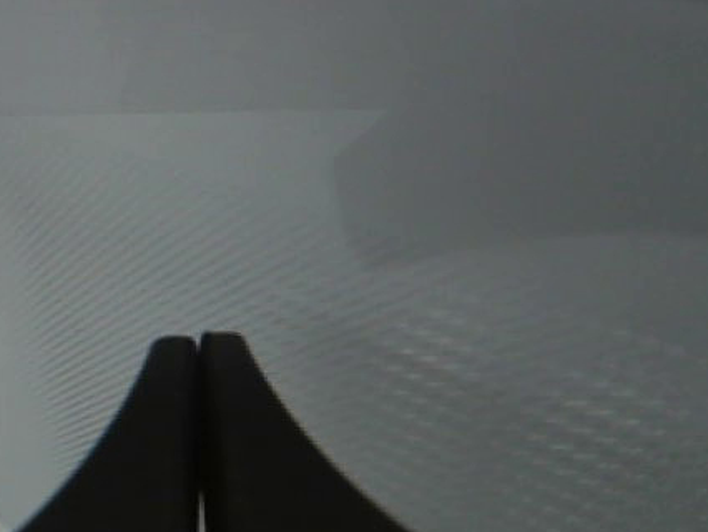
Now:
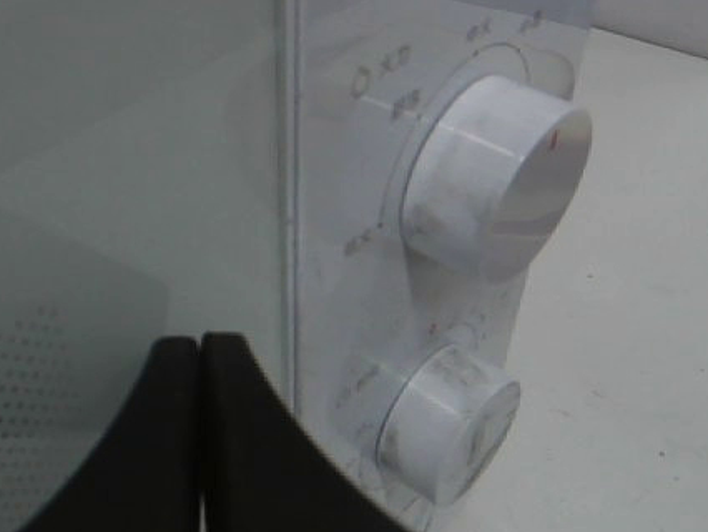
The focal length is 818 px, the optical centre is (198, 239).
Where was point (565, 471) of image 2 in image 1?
out of view
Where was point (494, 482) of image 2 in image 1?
out of view
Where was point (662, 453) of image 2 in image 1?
out of view
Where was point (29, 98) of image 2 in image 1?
out of view
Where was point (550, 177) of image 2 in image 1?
out of view
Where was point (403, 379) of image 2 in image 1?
out of view
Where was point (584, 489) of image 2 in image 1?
out of view
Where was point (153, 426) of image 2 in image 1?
on the gripper
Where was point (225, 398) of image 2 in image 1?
on the gripper
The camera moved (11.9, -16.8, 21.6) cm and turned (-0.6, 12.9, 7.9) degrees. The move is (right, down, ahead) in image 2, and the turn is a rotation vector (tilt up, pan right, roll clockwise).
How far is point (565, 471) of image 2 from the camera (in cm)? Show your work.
Match in image 1: out of view, so can't triangulate
Depth by eye ~ 34.8 cm
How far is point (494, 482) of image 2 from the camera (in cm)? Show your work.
Match in image 1: out of view, so can't triangulate
Depth by eye ~ 34.6 cm
